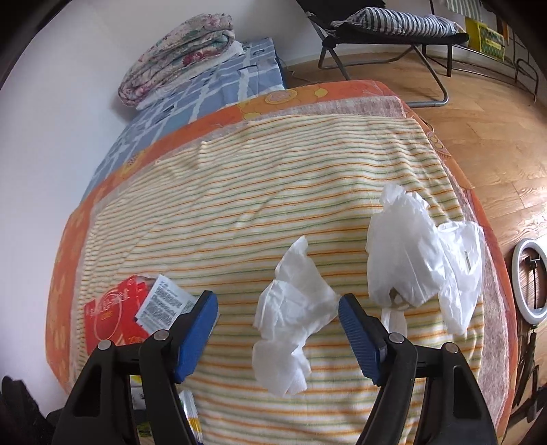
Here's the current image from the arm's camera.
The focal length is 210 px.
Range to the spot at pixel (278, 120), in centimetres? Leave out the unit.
25.4

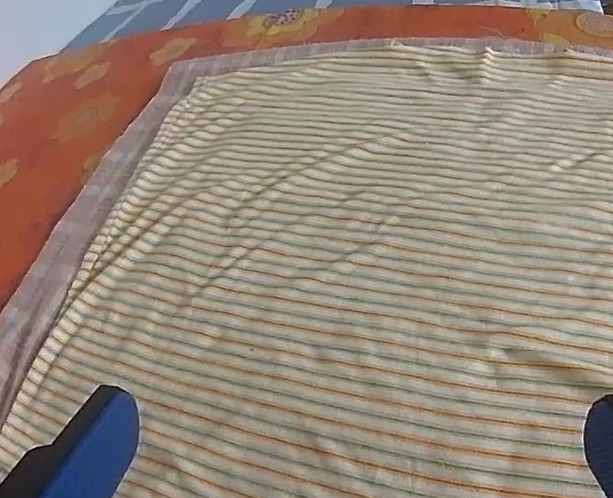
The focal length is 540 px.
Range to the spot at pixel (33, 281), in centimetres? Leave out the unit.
43.5

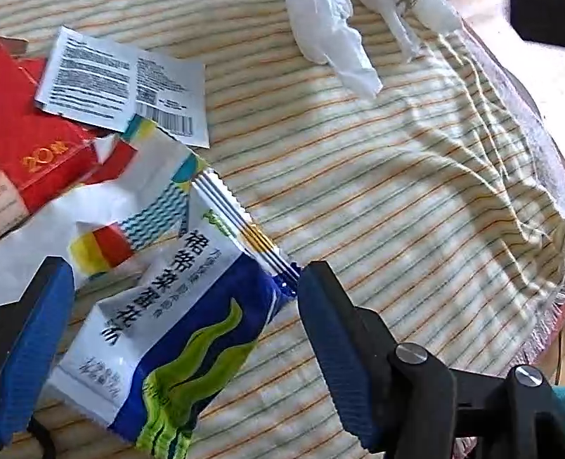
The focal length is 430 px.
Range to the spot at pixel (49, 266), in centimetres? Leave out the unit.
10.2

